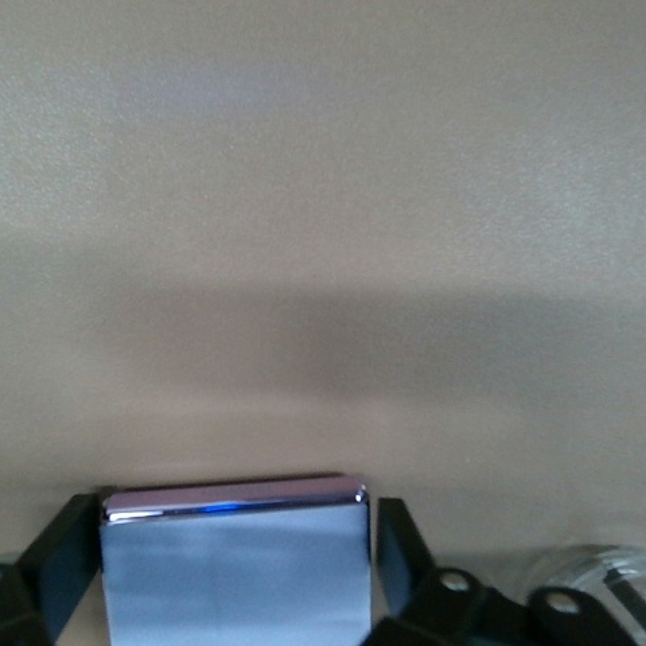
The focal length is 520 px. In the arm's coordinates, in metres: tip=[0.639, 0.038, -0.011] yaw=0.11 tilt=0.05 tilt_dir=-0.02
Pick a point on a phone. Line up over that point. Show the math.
Phone: pixel (261, 564)
Where the gripper would land: (243, 514)
Offset right in the picture ≈ 0.005 m
Offset up in the picture ≈ -0.004 m
Picture right, in the arm's axes = (cos(yaw), sin(yaw)) = (cos(0.11), sin(0.11)) = (0.994, 0.110)
Picture up, in the arm's axes = (-sin(yaw), cos(yaw)) = (-0.110, 0.994)
Move = offset right × picture right + offset up × picture up = 0.005 × (0.994, 0.110) + (-0.004) × (-0.110, 0.994) = (0.005, -0.003) m
Target = tip + move = (0.639, 0.038) + (0.005, -0.003) = (0.644, 0.035) m
Length of the move = √(0.005² + (-0.003)²) = 0.006 m
Already lined up (within 0.02 m)? 0.006 < 0.02, so yes
